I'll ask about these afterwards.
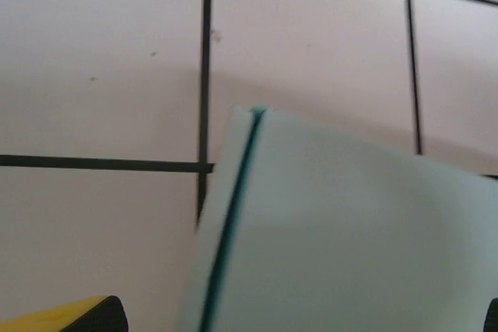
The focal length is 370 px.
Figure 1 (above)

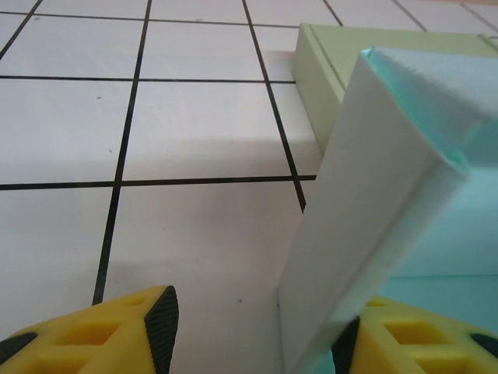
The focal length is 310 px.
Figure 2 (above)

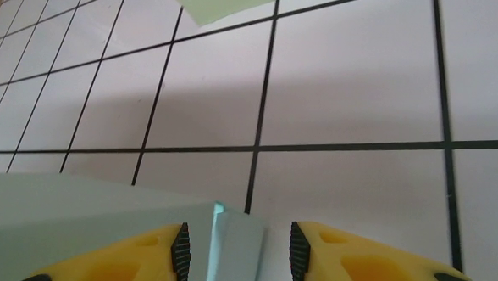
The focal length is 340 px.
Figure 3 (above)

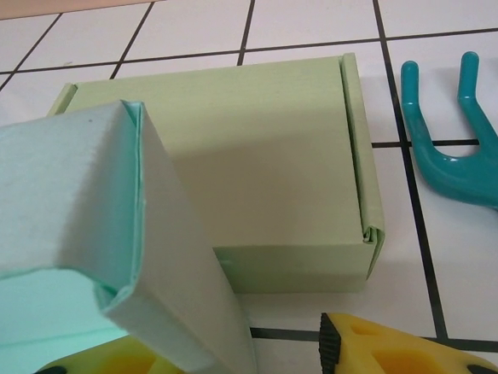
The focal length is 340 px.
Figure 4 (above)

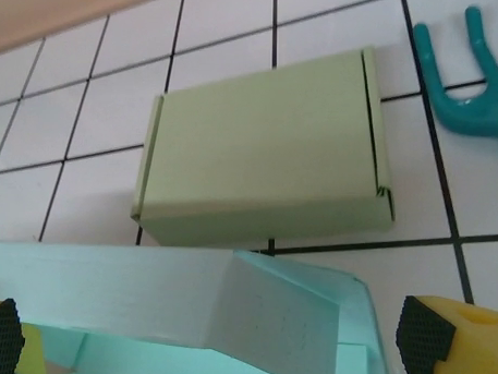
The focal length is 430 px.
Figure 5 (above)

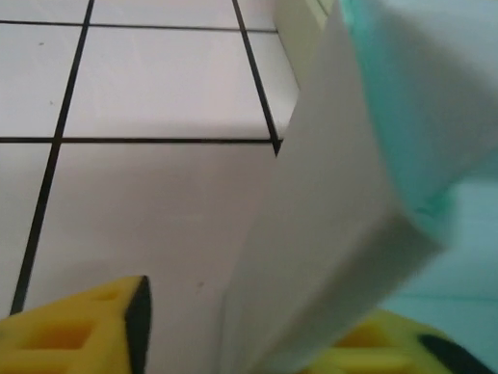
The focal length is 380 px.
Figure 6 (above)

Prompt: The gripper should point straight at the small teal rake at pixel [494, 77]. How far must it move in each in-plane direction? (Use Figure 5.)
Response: 171 millimeters right and 6 millimeters up should do it.

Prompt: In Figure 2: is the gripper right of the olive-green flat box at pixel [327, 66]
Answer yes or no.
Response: no

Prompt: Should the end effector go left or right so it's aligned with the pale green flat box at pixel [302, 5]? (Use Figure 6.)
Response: The pale green flat box at pixel [302, 5]? right.

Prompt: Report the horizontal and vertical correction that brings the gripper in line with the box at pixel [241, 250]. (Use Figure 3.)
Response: I'd say 2 millimeters right and 56 millimeters down.

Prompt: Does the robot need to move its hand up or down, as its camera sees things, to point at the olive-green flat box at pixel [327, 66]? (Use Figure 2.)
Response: Go up to aim at the olive-green flat box at pixel [327, 66].

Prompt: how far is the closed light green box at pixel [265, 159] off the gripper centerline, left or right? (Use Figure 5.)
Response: 36 millimeters right, roughly.

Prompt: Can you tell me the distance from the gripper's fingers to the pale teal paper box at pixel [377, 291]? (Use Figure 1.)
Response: Roughly 35 millimeters.

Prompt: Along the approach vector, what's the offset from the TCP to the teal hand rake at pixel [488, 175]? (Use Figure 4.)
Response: 74 millimeters more.

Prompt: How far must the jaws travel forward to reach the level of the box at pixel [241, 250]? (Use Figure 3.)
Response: 47 millimeters along the approach axis.

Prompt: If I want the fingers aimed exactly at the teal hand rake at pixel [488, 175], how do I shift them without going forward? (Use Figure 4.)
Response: Slide 102 millimeters right and 19 millimeters up.

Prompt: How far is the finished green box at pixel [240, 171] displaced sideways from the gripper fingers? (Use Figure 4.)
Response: Estimate: 9 millimeters left.

